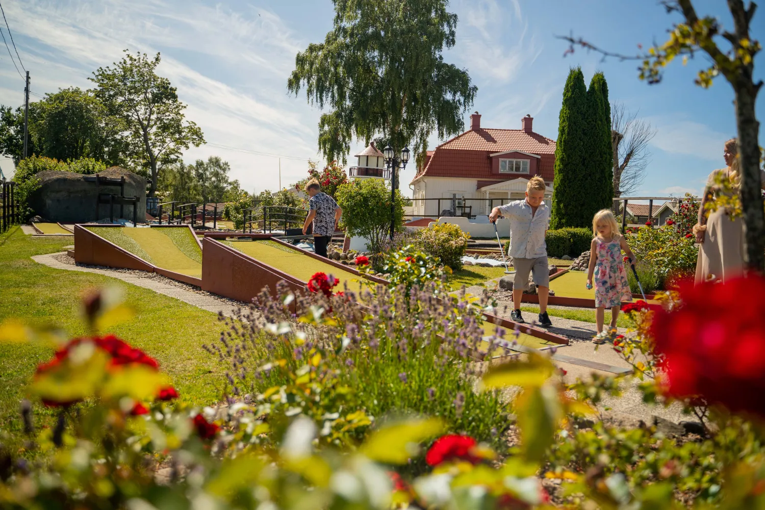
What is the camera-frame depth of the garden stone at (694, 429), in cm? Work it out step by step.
Edges: (680, 425), (705, 429)
True size across the line of sight ≈ 13.6 cm
Size in pixels = √((705 - 680)² + (429 - 425)²) = 25 px
Focal length ≈ 510 px
Distance = focal length × true size / size in pixels = 510 × 13.6 / 25 = 277.4 cm
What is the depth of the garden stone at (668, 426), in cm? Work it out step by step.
Edges: (652, 422), (684, 435)
True size across the line of sight ≈ 18.5 cm
Size in pixels = √((684 - 652)² + (435 - 422)²) = 35 px
Distance = focal length × true size / size in pixels = 510 × 18.5 / 35 = 269.6 cm
